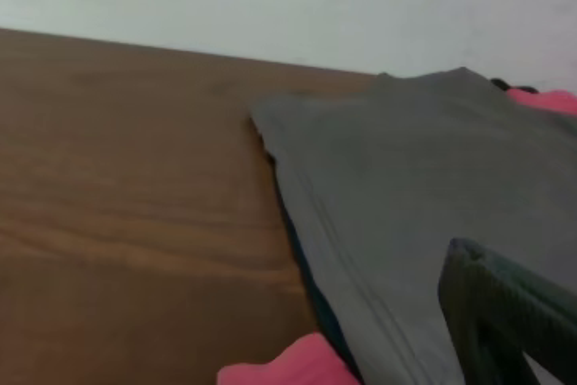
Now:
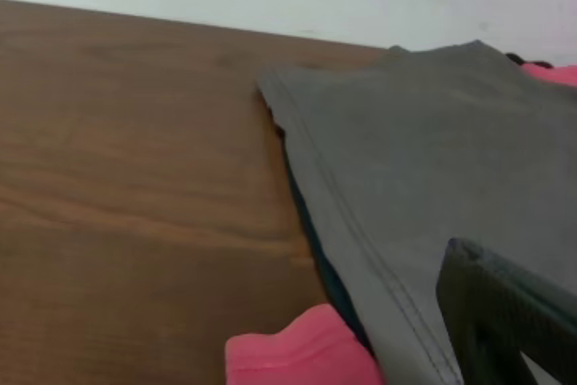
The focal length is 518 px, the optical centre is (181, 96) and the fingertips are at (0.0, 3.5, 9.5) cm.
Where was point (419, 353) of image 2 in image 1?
[406, 380]
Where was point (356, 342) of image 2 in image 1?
[345, 371]
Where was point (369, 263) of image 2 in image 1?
[358, 290]
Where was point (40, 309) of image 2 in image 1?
[33, 341]
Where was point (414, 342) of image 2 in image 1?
[401, 370]
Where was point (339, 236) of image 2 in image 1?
[328, 263]
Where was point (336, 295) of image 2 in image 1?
[326, 322]
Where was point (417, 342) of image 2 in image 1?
[404, 370]
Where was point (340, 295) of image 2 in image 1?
[330, 322]
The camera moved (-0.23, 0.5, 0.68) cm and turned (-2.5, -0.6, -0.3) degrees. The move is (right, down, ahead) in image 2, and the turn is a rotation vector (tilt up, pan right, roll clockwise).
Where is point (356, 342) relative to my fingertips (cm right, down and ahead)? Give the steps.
In image 1: (345, 371)
Lens distortion: small
With the camera's turn undone = (345, 371) rotated by (2.5, 0.6, 0.3) degrees = (346, 344)
Parallax in x = 346 − 356 = -10 px
Pixels from centre = 346 − 181 = 165 px
Depth = (focal length × move right − pixels from centre × move ahead) ÷ parallax = (518 × (-0.23) − 165 × 0.68) ÷ (-10) = (-119.14 − 112.2) ÷ (-10) = -231.34 ÷ (-10) = 23.1 cm
Right of the camera ≈ 7.9 cm
Down from the camera ≈ 11.1 cm
Offset = (right, down, depth) − fingertips = (7.9, 11.1, 23.1) − (0.0, 3.5, 9.5) = (7.9, 7.6, 13.6) cm
If I closed now, would that point be between the fingertips? no
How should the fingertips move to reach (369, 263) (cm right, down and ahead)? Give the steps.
In image 1: (358, 290)
Lens distortion: small
With the camera's turn undone = (358, 290) rotated by (2.5, 0.6, 0.3) degrees = (360, 266)
Parallax in x = 360 − 369 = -9 px, too small to triangulate
Depth ≈ 27.8 cm
Right of the camera = (x − centre x) × depth ÷ focal length = (369 − 181) × 27.8 ÷ 518 = 10.1 cm
Down from the camera = (y − centre y) × depth ÷ focal length = (263 − 96) × 27.8 ÷ 518 = 9.0 cm
Offset = (right, down, depth) − fingertips = (10.1, 9.0, 27.8) − (0.0, 3.5, 9.5) = (10.1, 5.5, 18.3) cm
If I closed now, would that point be between the fingertips? no
